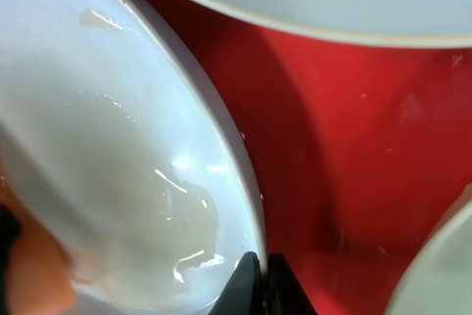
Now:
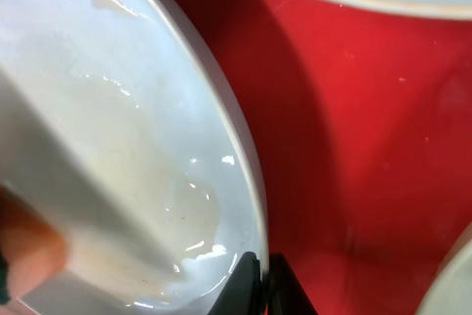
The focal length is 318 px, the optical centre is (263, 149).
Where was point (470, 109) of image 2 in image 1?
[428, 122]
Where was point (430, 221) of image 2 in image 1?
[399, 225]
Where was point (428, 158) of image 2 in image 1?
[393, 166]
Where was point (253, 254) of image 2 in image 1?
on the gripper
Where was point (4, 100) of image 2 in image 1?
out of view
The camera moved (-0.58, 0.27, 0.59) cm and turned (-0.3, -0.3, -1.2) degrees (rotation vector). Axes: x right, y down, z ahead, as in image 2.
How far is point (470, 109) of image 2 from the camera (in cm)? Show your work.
Match in image 1: (428, 122)
Lens distortion: small
Without the rotation = (428, 122) rotated by (0.3, 0.3, 1.2) degrees = (431, 124)
Shift in x = 431 - 470 = -39 px
Pixels from centre = 431 - 263 = 168 px
Depth = (focal length * move right - pixels from centre * move ahead) / shift = (318 * (-0.58) - 168 * 0.59) / (-39) = (-184.44 - 99.12) / (-39) = -283.56 / (-39) = 7.3 cm
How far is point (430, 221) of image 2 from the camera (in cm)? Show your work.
Match in image 1: (399, 225)
Lens distortion: small
Without the rotation = (399, 225) rotated by (0.3, 0.3, 1.2) degrees = (399, 226)
Shift in x = 399 - 430 = -31 px
Pixels from centre = 399 - 263 = 136 px
Depth = (focal length * move right - pixels from centre * move ahead) / shift = (318 * (-0.58) - 136 * 0.59) / (-31) = (-184.44 - 80.24) / (-31) = -264.68 / (-31) = 8.5 cm
